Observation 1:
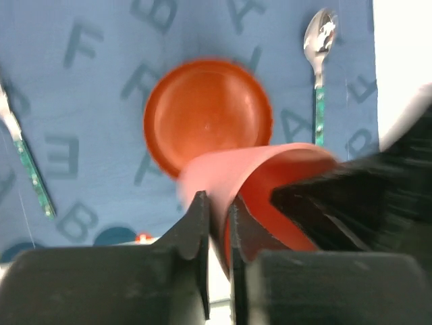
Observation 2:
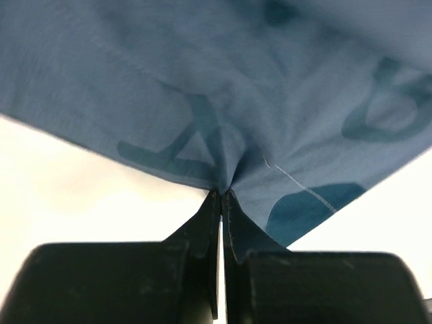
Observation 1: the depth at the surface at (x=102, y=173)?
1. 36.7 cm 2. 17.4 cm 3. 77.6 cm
1. 36.7 cm

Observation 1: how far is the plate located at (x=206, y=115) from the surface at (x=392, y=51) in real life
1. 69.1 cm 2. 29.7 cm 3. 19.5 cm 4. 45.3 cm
2. 29.7 cm

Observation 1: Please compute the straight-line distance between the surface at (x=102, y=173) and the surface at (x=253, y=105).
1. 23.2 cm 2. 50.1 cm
1. 23.2 cm

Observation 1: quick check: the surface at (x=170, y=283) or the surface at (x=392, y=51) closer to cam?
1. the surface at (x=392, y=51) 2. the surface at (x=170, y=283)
2. the surface at (x=170, y=283)

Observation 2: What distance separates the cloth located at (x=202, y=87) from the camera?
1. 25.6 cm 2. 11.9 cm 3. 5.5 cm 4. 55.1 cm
2. 11.9 cm

